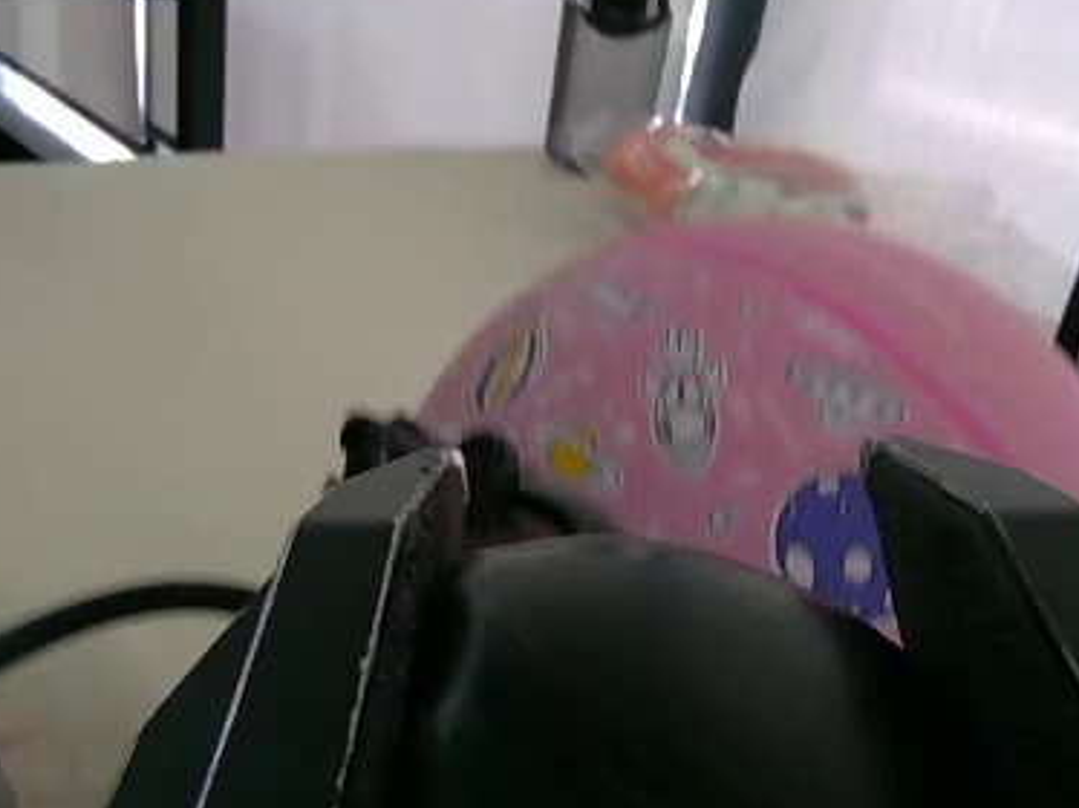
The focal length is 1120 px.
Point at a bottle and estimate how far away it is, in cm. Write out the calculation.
Pixel: (615, 15)
Edges: (560, 28), (666, 42)
Apparent size = sqrt((666 - 560)^2 + (42 - 28)^2) = 107 px
Actual size ≈ 8.5 cm
Depth = focal length * actual size / apparent size = 1120 * 8.5 / 107 = 89.0 cm
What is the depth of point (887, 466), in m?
0.091
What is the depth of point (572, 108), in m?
0.904
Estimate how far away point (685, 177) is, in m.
0.733
